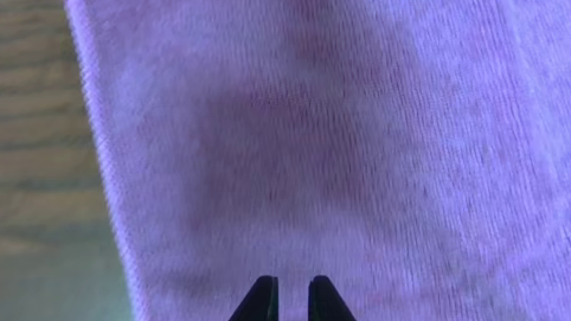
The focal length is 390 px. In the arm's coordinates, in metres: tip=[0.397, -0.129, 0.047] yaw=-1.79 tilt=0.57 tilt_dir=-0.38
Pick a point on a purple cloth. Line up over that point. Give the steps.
Purple cloth: at (378, 109)
Where the gripper would land: (273, 261)
Offset right in the image ≈ 0.042 m
Offset up in the image ≈ 0.062 m
Image right, in the arm's axes = (cos(yaw), sin(yaw)) = (cos(-1.79), sin(-1.79)) = (-0.217, -0.976)
Image up, in the arm's axes = (-sin(yaw), cos(yaw)) = (0.976, -0.217)
Move = offset right * image right + offset up * image up = 0.042 * (-0.217, -0.976) + 0.062 * (0.976, -0.217) = (0.051, -0.054) m
Goal = tip + move = (0.397, -0.129) + (0.051, -0.054) = (0.448, -0.183) m
Length of the move = sqrt(0.051^2 + (-0.054)^2) = 0.074 m
Lined up to begin with (within 0.02 m)? 0.074 >= 0.02, so no
